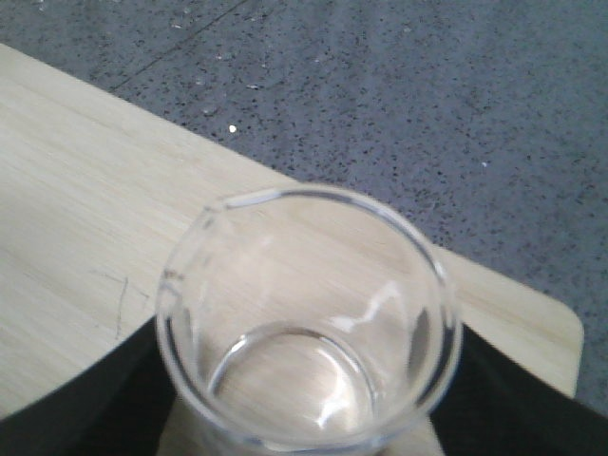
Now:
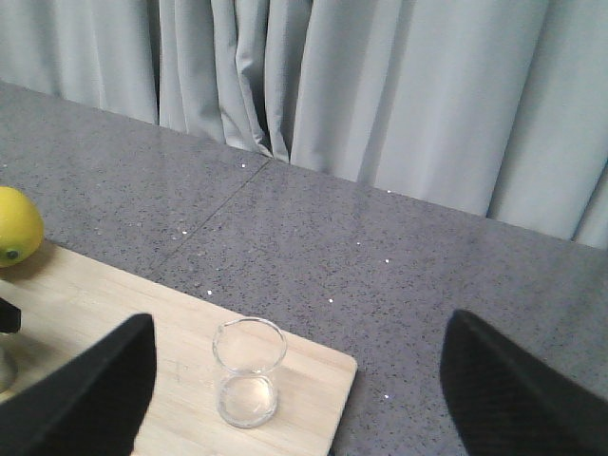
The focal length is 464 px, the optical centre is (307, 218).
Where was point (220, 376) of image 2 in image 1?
[227, 331]
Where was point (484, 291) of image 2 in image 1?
out of view
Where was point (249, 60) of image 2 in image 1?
out of view
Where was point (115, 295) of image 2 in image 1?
[18, 114]
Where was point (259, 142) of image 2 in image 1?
out of view
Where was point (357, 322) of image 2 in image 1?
[548, 214]
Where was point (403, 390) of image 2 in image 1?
out of view
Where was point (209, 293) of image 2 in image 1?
[231, 129]
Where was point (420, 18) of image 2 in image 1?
out of view
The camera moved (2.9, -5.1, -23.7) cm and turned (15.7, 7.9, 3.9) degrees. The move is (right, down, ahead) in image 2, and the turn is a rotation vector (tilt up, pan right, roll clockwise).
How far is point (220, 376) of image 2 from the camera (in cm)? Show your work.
Same point in image 1: (227, 331)
Lens distortion: small
With the camera's turn undone = (227, 331) rotated by (-15.7, -7.9, -3.9) degrees = (159, 495)
Disparity in y = 495 − 376 = 119 px
Pixels from centre = 495 − 218 = 277 px
Depth = (focal length × move down − pixels from centre × move ahead) / disparity = (464 × (-5.1) − 277 × (-23.7)) / 119 = (-2366.4 − (-6564.9)) / 119 = 4198.5 / 119 = 35.3 cm
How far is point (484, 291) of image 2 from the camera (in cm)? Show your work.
Same point in image 1: out of view, so can't triangulate
Depth ≈ 51.0 cm
